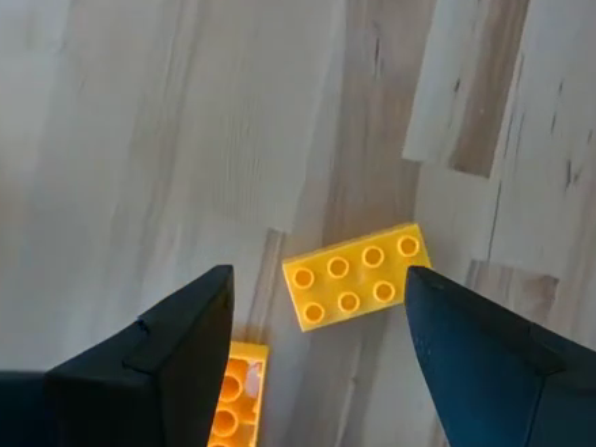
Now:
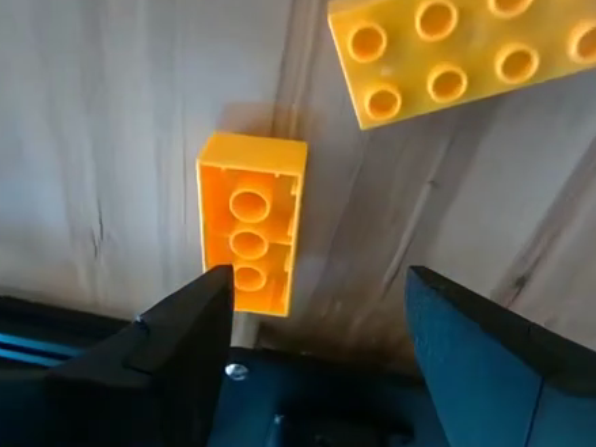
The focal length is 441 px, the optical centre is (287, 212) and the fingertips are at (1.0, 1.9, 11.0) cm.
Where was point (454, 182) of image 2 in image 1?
[369, 380]
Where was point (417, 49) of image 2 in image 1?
[330, 282]
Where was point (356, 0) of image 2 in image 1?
[297, 258]
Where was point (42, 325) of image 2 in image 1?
out of view
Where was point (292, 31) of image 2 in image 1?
[261, 274]
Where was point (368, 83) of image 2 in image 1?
[305, 301]
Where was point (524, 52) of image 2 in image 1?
[386, 285]
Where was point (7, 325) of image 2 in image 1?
out of view
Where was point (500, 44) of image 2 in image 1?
[373, 280]
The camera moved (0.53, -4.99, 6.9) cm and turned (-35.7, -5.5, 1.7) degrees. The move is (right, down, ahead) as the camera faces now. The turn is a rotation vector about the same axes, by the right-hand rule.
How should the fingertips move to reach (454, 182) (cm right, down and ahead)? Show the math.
Same point in image 1: (369, 380)
Lens distortion: small
With the camera's turn undone = (369, 380) rotated by (35.7, 5.5, -1.7) degrees = (412, 92)
Shift in y = 92 - 182 = -90 px
Pixels from centre = 92 - 212 = -120 px
Depth = (focal length · move down - pixels from centre · move ahead) / shift = (441 · (-4.99) - (-120) · 6.9) / (-90) = (-2200.59 - (-828)) / (-90) = -1372.59 / (-90) = 15.3 cm
Right of the camera = (x - centre x) · depth / focal length = (454 - 287) · 15.3 / 441 = 5.8 cm
Down from the camera = (y - centre y) · depth / focal length = (182 - 212) · 15.3 / 441 = -1.0 cm
Offset = (right, down, depth) - fingertips = (5.8, -1.0, 15.3) - (1.0, 1.9, 11.0) = (4.8, -2.9, 4.3) cm
Would closing now pinch that exact spot? no
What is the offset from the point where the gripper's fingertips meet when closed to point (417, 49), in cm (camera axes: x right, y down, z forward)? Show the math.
Same point in image 1: (330, 282)
Lens distortion: small
With the camera's turn undone = (330, 282) rotated by (35.7, 5.5, -1.7) degrees = (380, -13)
Shift in y = -13 - 49 = -62 px
Pixels from centre = -13 - 212 = -225 px
Depth = (focal length · move down - pixels from centre · move ahead) / shift = (441 · (-4.99) - (-225) · 6.9) / (-62) = (-2200.59 - (-1552.5)) / (-62) = -648.09 / (-62) = 10.5 cm
Right of the camera = (x - centre x) · depth / focal length = (417 - 287) · 10.5 / 441 = 3.1 cm
Down from the camera = (y - centre y) · depth / focal length = (49 - 212) · 10.5 / 441 = -3.9 cm
Offset = (right, down, depth) - fingertips = (3.1, -3.9, 10.5) - (1.0, 1.9, 11.0) = (2.1, -5.8, -0.5) cm
Would closing now pinch that exact spot? no
